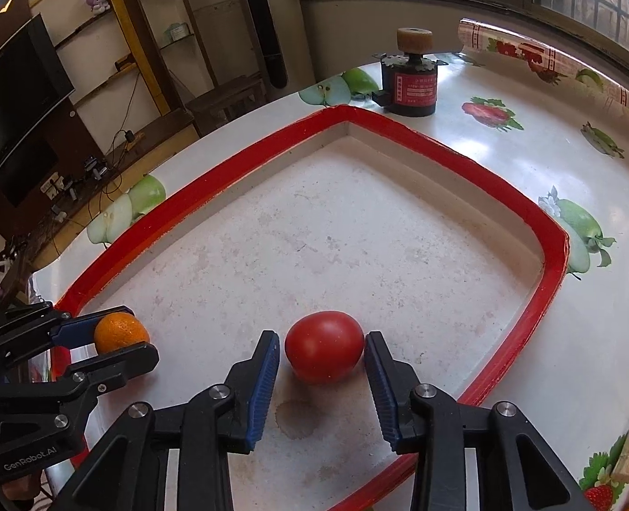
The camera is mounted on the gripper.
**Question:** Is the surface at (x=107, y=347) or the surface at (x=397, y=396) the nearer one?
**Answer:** the surface at (x=397, y=396)

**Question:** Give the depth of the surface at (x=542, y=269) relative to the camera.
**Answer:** 0.126 metres

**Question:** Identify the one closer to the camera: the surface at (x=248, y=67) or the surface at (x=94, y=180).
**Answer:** the surface at (x=94, y=180)

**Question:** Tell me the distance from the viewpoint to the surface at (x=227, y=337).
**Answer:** 0.144 metres

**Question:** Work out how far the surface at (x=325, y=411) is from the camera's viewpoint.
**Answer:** 0.114 metres

